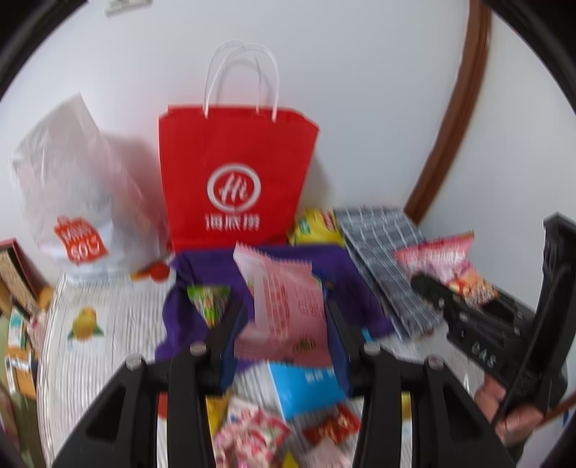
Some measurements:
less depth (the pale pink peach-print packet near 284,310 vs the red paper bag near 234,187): The pale pink peach-print packet.
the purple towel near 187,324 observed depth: 28.6 cm.
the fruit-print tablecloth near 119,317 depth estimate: 27.9 cm.
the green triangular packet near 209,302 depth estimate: 29.3 cm.
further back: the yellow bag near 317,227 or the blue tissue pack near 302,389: The yellow bag.
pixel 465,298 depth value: 12.9 cm.
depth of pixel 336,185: 52.3 cm.
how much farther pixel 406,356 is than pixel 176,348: 8.2 cm.
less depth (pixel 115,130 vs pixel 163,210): Pixel 115,130.
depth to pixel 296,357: 10.0 cm.
